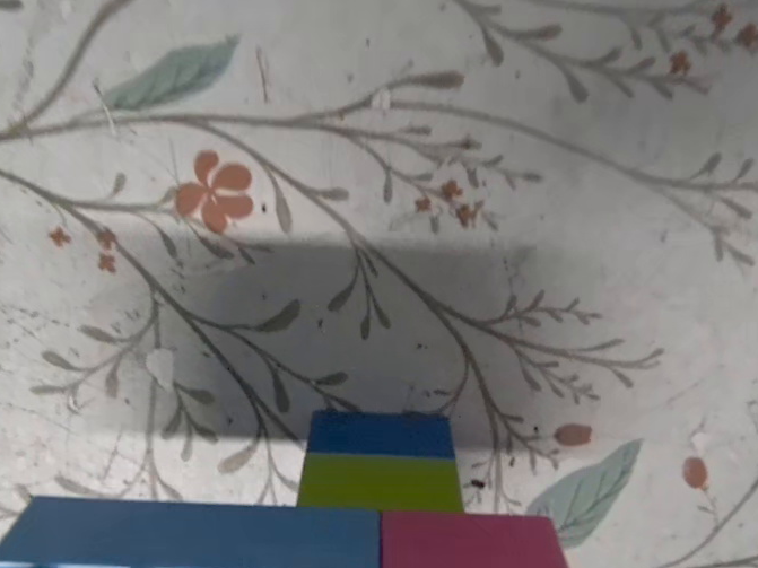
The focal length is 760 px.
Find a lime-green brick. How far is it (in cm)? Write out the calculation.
Location: (340, 481)
Edge pixels: (300, 479), (458, 487)
Size in pixels = sqrt((458 - 300)**2 + (487 - 479)**2) = 158 px
Actual size ~ 3.1 cm
Depth = focal length * actual size / size in pixels = 760 * 3.1 / 158 = 14.9 cm
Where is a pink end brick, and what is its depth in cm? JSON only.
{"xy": [482, 551], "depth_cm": 12.7}
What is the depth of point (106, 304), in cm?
16.7
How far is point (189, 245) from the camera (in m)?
0.162
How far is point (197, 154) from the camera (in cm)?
15.6
